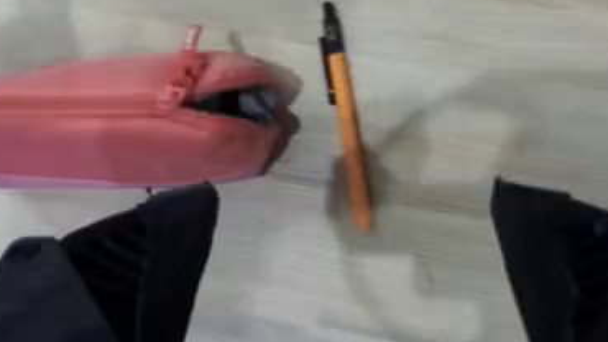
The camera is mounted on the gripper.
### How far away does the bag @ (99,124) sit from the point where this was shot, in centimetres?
That's 32.8 centimetres.

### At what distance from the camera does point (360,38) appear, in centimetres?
I'd estimate 38.0 centimetres.

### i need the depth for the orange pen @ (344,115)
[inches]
Depth: 14.9 inches.

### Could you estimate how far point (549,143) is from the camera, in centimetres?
I'd say 36.0 centimetres.

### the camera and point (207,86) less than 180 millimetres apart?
no

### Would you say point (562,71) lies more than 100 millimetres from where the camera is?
yes

